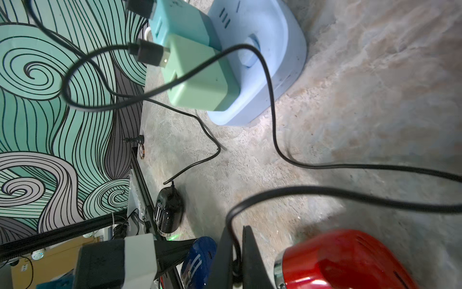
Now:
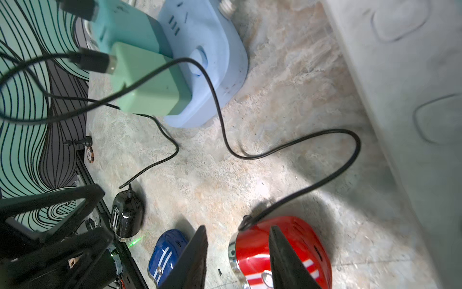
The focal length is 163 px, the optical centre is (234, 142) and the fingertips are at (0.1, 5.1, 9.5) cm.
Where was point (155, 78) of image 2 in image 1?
[205, 69]
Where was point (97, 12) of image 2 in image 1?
[155, 9]
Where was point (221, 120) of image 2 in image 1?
[274, 116]
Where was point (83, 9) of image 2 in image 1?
[143, 6]
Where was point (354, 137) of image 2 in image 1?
out of view
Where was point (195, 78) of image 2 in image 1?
[245, 70]
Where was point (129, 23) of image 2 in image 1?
[183, 16]
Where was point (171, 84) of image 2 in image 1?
[220, 76]
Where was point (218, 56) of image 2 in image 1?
[273, 42]
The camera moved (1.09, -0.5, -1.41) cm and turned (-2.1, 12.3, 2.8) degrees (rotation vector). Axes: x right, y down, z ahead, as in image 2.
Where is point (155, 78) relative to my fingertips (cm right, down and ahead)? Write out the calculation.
Same point in image 1: (205, 69)
Lens distortion: small
With the camera's turn undone = (205, 69) rotated by (2.1, -12.3, -2.8) degrees = (162, 59)
Parallax in y = 59 − 78 = -19 px
Pixels from centre = 59 − 142 = -83 px
Depth = (focal length × move down − pixels from centre × move ahead) ÷ parallax = (163 × (-0.5) − (-83) × (-1.41)) ÷ (-19) = (-81.5 − 117.03) ÷ (-19) = -198.53 ÷ (-19) = 10.4 cm
Right of the camera ≈ -5.1 cm
Down from the camera ≈ -3.9 cm
From the fingertips = (right, down, depth) − fingertips = (-5.1, -3.9, 10.4) − (0.1, 5.1, 9.5) = (-5.2, -9.0, 0.9) cm
Is that point where the fingertips would close? no
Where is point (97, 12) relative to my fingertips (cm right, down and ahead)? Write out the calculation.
Same point in image 1: (155, 9)
Lens distortion: small
With the camera's turn undone = (155, 9) rotated by (2.1, -12.3, -2.8) degrees = (94, -17)
Parallax in y = -17 − 12 = -29 px
Pixels from centre = -17 − 142 = -159 px
Depth = (focal length × move down − pixels from centre × move ahead) ÷ parallax = (163 × (-0.5) − (-159) × (-1.41)) ÷ (-29) = (-81.5 − 224.19) ÷ (-29) = -305.69 ÷ (-29) = 10.5 cm
Right of the camera ≈ -8.9 cm
Down from the camera ≈ -7.8 cm
From the fingertips = (right, down, depth) − fingertips = (-8.9, -7.8, 10.5) − (0.1, 5.1, 9.5) = (-9.0, -12.9, 1.0) cm
Is that point where the fingertips would close? no
